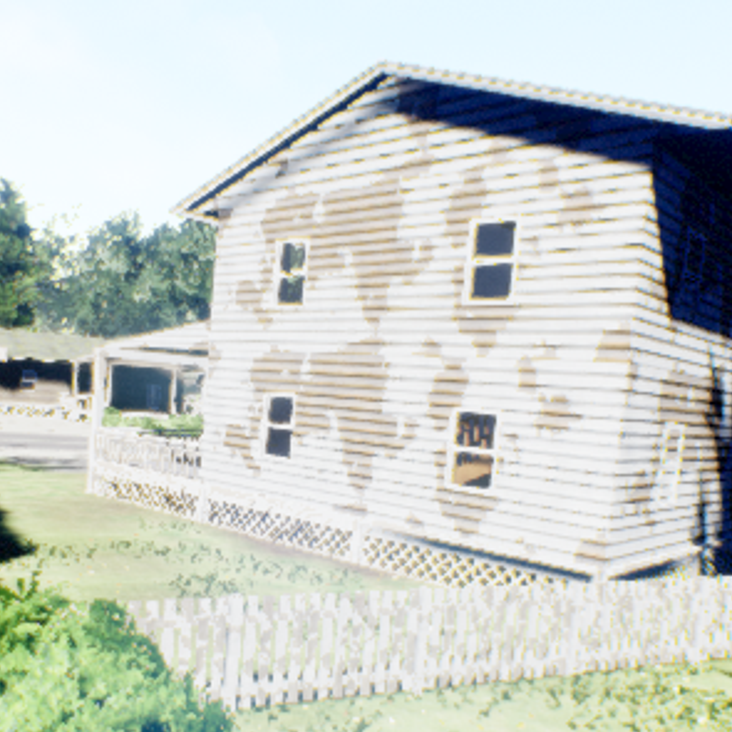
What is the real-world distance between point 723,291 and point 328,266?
794 cm

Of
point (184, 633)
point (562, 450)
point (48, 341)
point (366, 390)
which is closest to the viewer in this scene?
point (184, 633)

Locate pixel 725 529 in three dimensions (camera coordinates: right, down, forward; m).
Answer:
(7.93, 3.81, 19.25)

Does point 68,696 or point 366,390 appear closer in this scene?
point 68,696

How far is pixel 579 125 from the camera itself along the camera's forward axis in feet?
48.4

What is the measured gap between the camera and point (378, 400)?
16709mm

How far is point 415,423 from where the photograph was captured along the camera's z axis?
1613 cm

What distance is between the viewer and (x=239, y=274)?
1948 cm

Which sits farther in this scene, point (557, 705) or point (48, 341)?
point (48, 341)

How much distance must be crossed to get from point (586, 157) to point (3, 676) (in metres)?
12.9

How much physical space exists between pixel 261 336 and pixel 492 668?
419 inches

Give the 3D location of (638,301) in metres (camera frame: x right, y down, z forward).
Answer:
(4.30, -0.97, 14.07)

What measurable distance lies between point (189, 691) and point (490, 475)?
11785mm

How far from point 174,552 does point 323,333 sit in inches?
226

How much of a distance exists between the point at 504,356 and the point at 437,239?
2.76 meters

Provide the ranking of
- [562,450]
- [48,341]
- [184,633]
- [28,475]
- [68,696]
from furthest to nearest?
[48,341] → [28,475] → [562,450] → [184,633] → [68,696]

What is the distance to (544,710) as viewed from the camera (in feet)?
31.3

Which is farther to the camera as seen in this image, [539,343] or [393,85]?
[393,85]

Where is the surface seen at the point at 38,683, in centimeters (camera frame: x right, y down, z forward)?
(-186, 180, 412)

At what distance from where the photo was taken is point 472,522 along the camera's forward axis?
1519 centimetres

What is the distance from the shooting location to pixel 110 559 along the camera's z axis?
14.6m

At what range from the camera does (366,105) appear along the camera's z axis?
691 inches

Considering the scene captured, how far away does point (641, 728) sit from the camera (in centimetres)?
939
